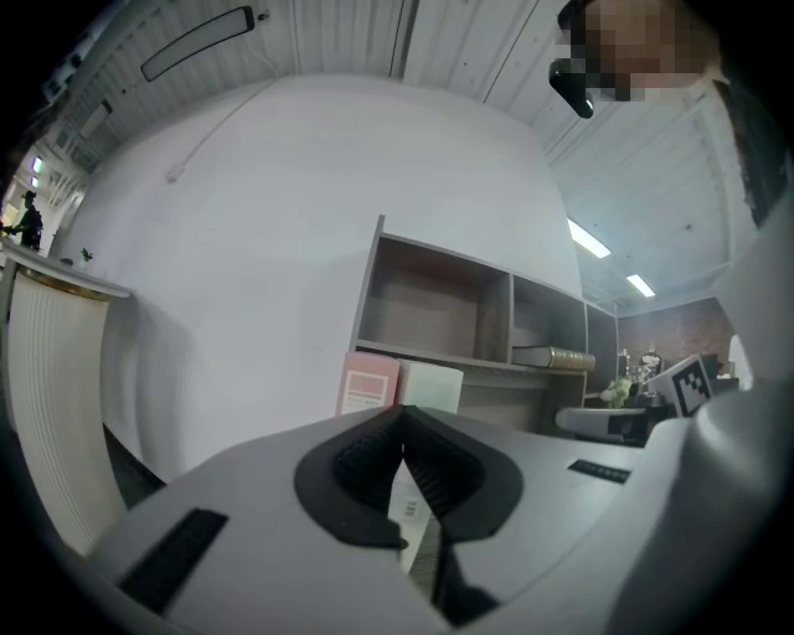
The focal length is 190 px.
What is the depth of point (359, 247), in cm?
48.5
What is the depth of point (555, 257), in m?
0.622
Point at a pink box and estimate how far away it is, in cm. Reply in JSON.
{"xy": [370, 376], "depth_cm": 18.3}
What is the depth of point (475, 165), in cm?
63.4
